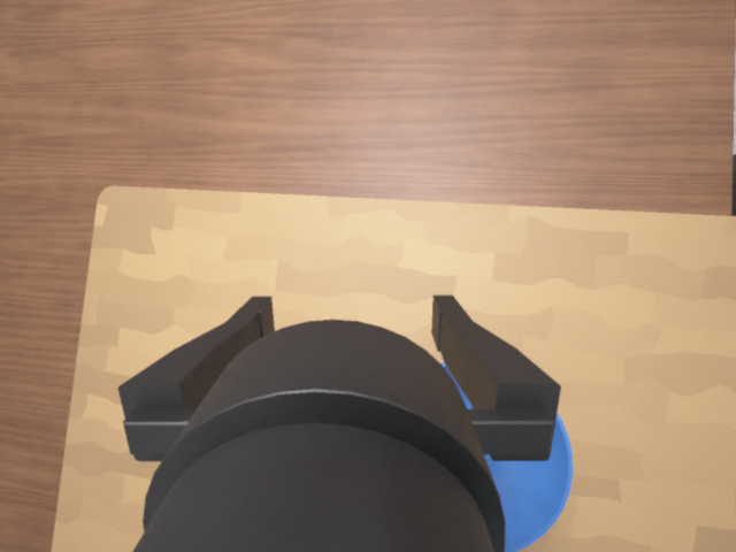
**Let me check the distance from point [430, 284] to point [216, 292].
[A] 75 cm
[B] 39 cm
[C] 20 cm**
C

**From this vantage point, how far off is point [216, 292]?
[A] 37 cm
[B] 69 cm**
A

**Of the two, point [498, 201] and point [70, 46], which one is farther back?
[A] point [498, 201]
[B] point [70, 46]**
B

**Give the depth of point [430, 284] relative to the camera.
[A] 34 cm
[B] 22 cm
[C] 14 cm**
A

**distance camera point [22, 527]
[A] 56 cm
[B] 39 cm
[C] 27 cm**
B

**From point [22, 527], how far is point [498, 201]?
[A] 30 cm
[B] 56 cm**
B

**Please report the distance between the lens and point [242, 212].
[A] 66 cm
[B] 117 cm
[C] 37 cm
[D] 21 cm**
C

